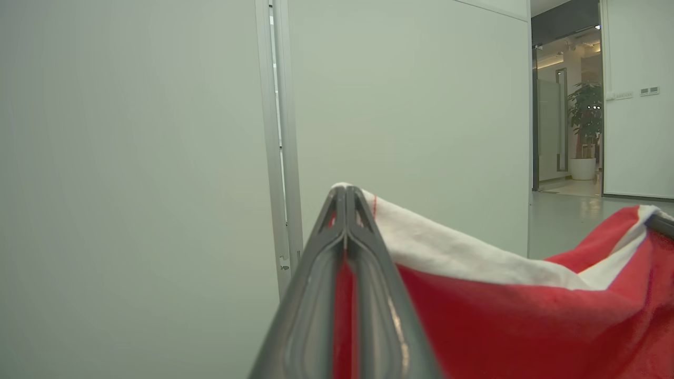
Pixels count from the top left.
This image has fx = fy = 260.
- greater camera distance (point (147, 92), point (280, 75)): point (280, 75)
- point (446, 26) distance from viewpoint (inches): 31.7
- point (141, 320) depth (inches): 20.4
- true distance point (280, 75) to point (446, 26) (inches): 22.4
